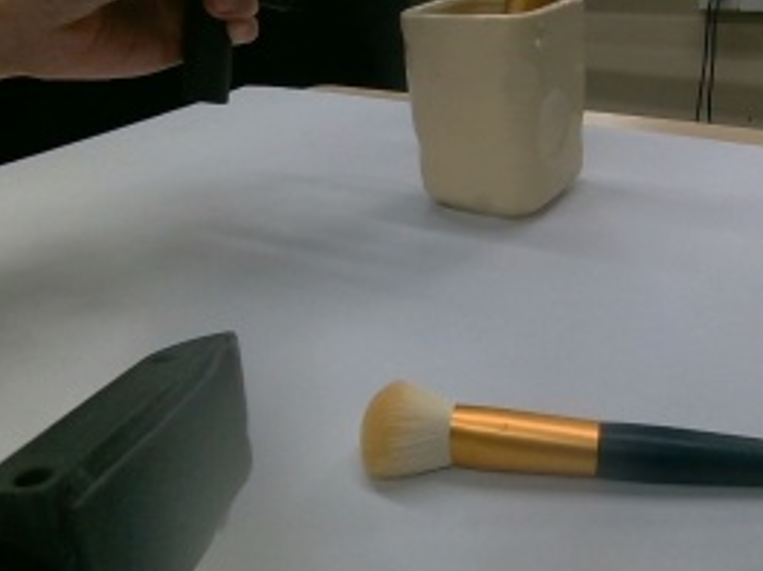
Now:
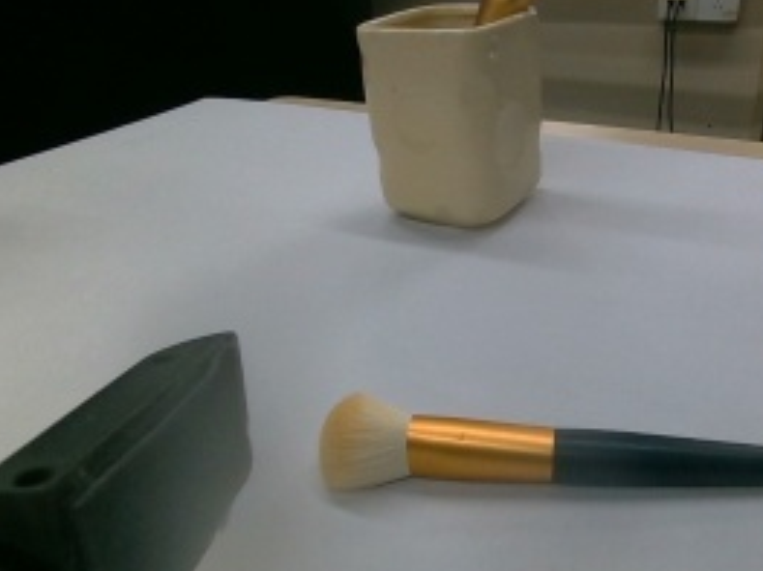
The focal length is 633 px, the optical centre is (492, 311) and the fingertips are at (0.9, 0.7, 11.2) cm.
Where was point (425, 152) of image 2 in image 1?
[467, 140]
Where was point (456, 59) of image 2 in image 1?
[501, 45]
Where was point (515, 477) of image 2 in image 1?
[555, 469]
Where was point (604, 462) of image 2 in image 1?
[643, 456]
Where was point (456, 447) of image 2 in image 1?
[499, 438]
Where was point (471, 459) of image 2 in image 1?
[513, 450]
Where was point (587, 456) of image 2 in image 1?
[628, 450]
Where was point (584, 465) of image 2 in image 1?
[623, 459]
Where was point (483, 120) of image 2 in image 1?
[525, 108]
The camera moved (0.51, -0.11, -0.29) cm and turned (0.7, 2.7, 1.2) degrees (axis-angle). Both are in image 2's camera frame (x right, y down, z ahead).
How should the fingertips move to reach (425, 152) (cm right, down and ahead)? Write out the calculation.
Same point in image 1: (467, 140)
Lens distortion: small
Without the rotation = (467, 140) rotated by (-0.7, -2.7, -1.2) degrees = (434, 149)
Parallax in x = 434 - 425 = 9 px, too small to triangulate
Depth ~ 34.2 cm
Right of the camera = (x - centre x) * depth / focal length = (425 - 492) * 34.2 / 633 = -3.6 cm
Down from the camera = (y - centre y) * depth / focal length = (152 - 311) * 34.2 / 633 = -8.6 cm
From the fingertips = (right, down, depth) - fingertips = (-3.6, -8.6, 34.2) - (0.9, 0.7, 11.2) = (-4.5, -9.3, 23.0) cm
Between the fingers? no
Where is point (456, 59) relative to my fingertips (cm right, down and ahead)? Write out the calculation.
Same point in image 1: (501, 45)
Lens distortion: small
Without the rotation = (501, 45) rotated by (-0.7, -2.7, -1.2) degrees = (466, 54)
Parallax in x = 466 - 456 = 10 px
Pixels from centre = 466 - 492 = -26 px
Depth = (focal length * move right - pixels from centre * move ahead) / parallax = (633 * 0.51 - (-26) * (-0.29)) / 10 = (322.83 - 7.54) / 10 = 315.29 / 10 = 31.5 cm
Right of the camera = (x - centre x) * depth / focal length = (456 - 492) * 31.5 / 633 = -1.8 cm
Down from the camera = (y - centre y) * depth / focal length = (59 - 311) * 31.5 / 633 = -12.5 cm
From the fingertips = (right, down, depth) - fingertips = (-1.8, -12.5, 31.5) - (0.9, 0.7, 11.2) = (-2.7, -13.2, 20.3) cm
Between the fingers? no
